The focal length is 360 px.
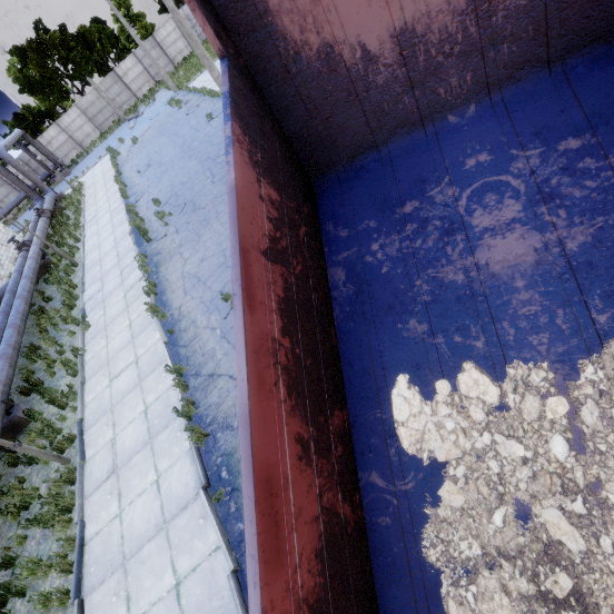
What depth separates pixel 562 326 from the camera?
2.43m

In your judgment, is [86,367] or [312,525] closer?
[312,525]

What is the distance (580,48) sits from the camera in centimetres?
280

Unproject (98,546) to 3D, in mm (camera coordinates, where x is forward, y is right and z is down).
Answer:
(6739, -4060, 4669)

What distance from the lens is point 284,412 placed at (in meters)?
2.11

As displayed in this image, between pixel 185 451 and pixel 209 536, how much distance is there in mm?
1825

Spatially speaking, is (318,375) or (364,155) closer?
(318,375)

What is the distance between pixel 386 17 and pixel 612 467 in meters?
3.42

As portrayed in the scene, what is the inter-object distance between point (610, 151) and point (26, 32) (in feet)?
380

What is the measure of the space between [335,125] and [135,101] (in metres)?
49.3

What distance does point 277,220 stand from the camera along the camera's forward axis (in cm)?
276

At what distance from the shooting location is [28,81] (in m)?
37.6

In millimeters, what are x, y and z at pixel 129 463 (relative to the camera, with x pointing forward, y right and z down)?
(7664, -3895, 3435)

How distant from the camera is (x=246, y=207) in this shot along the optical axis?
2.38 m

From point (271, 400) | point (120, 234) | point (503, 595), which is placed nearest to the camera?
point (271, 400)

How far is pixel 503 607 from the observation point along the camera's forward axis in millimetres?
2141

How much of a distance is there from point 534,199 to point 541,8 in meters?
1.35

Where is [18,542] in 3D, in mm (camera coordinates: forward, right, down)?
(7769, -6490, 5293)

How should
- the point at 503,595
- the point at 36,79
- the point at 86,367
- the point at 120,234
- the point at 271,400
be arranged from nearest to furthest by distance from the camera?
1. the point at 271,400
2. the point at 503,595
3. the point at 86,367
4. the point at 120,234
5. the point at 36,79

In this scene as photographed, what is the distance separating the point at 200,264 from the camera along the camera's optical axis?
11361 mm

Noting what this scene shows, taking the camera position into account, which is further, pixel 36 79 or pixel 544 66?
pixel 36 79

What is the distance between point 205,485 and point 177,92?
36011mm

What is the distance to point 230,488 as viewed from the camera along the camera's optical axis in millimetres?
6029
